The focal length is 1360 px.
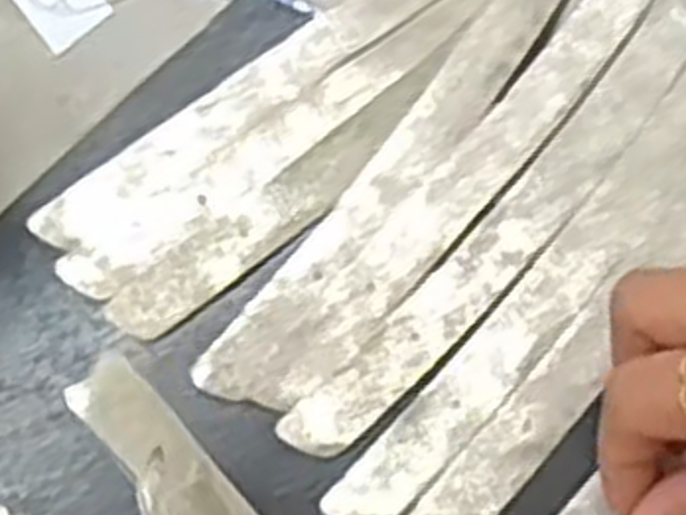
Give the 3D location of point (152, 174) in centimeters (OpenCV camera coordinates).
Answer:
(-5.7, -2.5, 39.9)

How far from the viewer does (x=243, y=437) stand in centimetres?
38.1

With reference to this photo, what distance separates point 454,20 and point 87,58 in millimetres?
121

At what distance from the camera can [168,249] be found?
1.289 feet

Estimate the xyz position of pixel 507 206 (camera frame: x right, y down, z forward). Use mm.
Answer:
(48, -15, 400)

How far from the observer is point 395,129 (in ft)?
1.329

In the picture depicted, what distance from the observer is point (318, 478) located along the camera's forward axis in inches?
14.89

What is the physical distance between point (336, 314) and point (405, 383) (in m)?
0.027

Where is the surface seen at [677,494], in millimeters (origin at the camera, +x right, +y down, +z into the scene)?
(83, 59, 346)

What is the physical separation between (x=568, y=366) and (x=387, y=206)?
0.069m

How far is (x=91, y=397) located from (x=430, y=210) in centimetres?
12.9

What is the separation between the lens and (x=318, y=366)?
15.14 inches

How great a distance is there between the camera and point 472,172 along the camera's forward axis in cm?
40.3

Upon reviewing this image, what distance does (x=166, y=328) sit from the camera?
0.392m

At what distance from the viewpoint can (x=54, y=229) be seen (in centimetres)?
39.6

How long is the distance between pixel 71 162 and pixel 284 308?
80 mm

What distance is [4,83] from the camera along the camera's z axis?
437mm

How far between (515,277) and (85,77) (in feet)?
0.512
